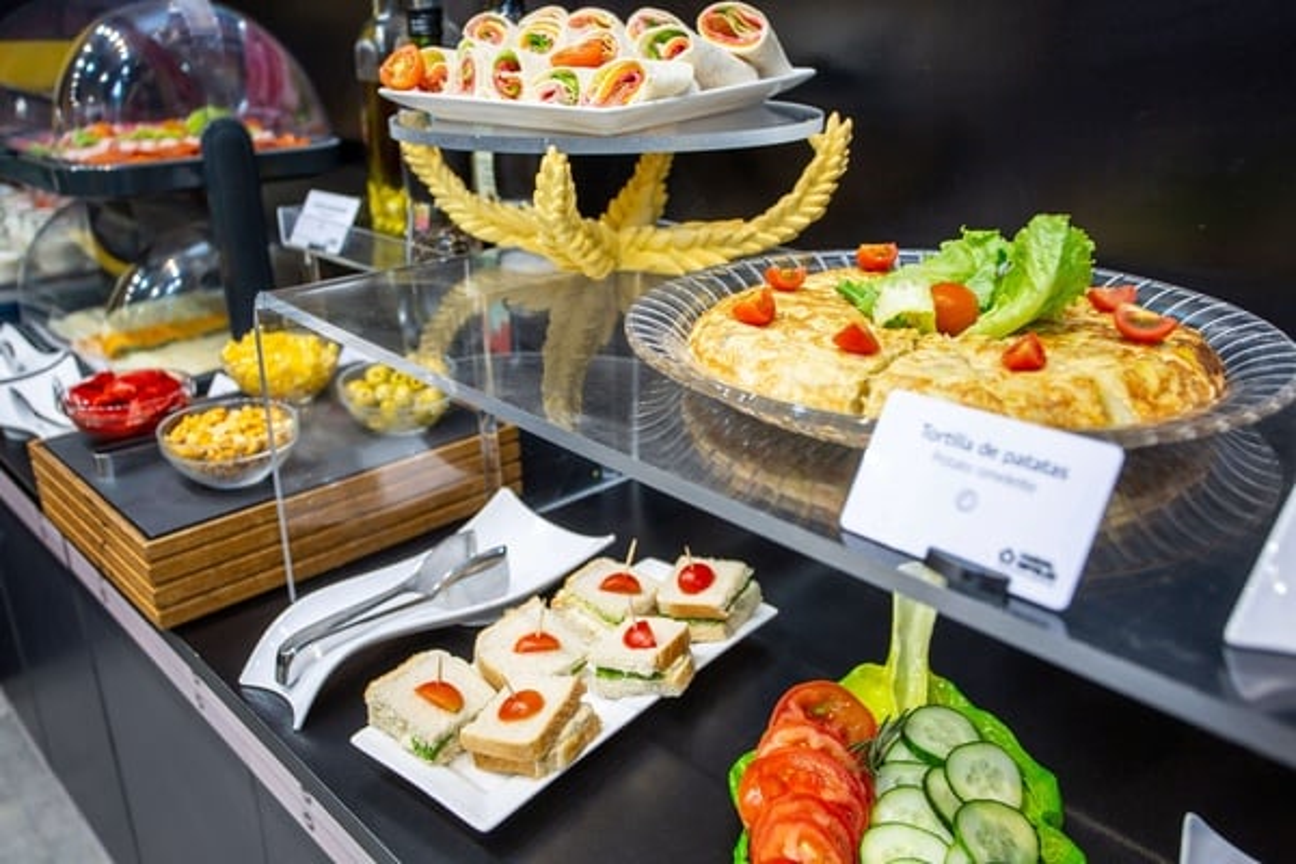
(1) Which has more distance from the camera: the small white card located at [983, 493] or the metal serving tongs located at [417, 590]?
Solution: The metal serving tongs.
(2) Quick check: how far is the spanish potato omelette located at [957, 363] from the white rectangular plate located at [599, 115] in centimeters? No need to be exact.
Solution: Approximately 25 cm.
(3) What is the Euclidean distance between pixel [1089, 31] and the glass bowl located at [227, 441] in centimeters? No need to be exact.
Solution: Approximately 63 cm.
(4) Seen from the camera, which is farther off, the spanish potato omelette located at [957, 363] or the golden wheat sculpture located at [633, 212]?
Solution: The golden wheat sculpture.
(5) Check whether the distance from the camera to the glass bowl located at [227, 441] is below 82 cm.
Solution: No.
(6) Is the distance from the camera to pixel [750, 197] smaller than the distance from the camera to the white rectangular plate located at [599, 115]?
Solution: No.
